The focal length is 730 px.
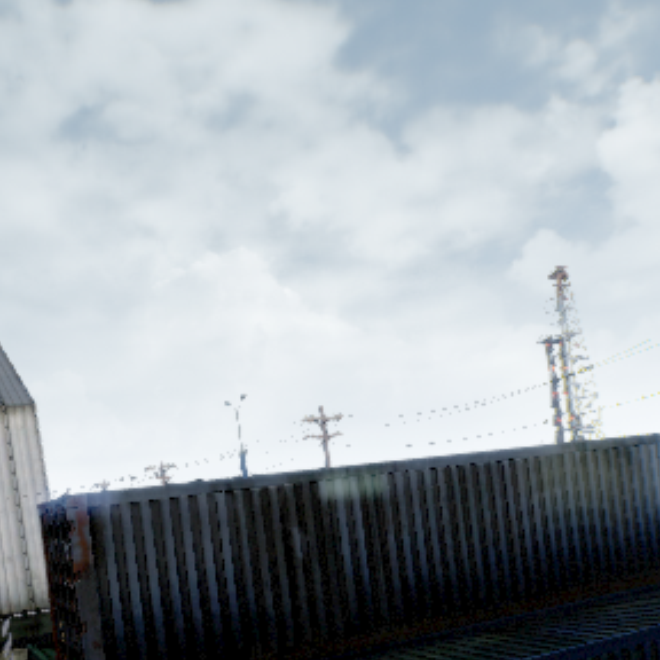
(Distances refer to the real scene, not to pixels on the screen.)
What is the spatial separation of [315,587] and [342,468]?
78.4 inches

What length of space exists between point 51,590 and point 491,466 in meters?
8.07

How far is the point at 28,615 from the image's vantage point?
28.6 m

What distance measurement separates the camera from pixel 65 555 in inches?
396

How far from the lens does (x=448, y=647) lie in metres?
11.2

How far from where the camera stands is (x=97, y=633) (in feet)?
30.0

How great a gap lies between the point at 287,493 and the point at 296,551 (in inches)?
36.0

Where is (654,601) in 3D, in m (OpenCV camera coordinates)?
(5.89, 5.11, 13.52)

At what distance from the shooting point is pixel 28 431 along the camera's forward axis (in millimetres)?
32629

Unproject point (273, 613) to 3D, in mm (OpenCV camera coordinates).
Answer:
(-850, 4403, 10609)

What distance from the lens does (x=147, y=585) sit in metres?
9.76

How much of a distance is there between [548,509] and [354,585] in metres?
4.47

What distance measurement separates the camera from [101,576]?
9.48m

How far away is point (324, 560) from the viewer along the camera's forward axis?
11.3 m

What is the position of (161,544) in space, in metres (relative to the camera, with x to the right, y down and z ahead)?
(-2.45, 3.16, 10.04)

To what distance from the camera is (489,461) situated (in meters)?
13.5
